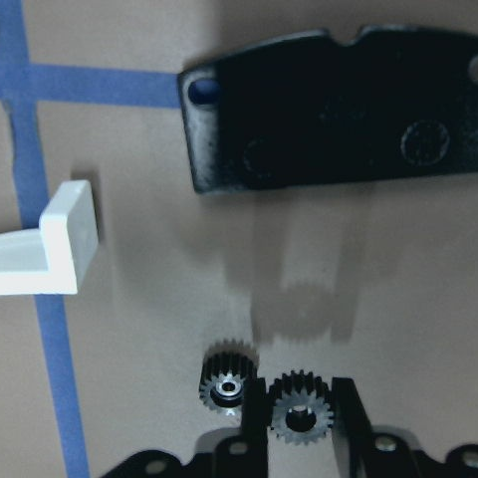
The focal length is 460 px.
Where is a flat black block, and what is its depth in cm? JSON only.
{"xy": [345, 105], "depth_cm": 12.5}
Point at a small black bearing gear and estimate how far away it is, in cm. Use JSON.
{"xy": [298, 415], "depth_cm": 14.7}
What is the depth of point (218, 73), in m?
0.121
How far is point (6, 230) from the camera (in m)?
0.150
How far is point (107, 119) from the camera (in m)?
0.136
